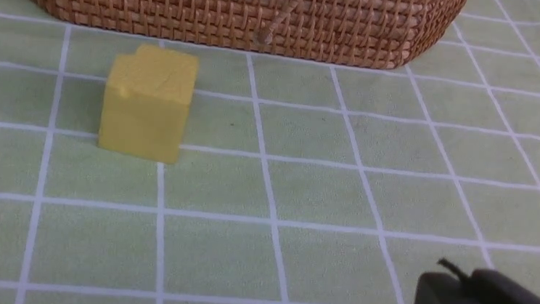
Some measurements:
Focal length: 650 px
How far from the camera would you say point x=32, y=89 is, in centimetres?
28.7 centimetres.
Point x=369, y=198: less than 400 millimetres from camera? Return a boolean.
True
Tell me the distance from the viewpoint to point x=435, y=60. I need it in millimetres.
406 millimetres.
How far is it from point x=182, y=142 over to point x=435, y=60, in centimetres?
18.4 centimetres.
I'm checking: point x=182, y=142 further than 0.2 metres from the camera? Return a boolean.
True
